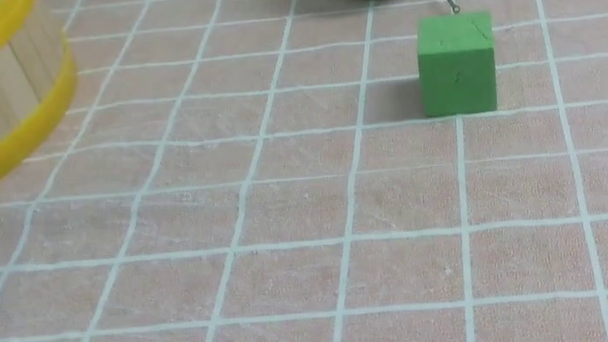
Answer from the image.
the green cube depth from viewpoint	15.0 inches.
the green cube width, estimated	1.4 inches.
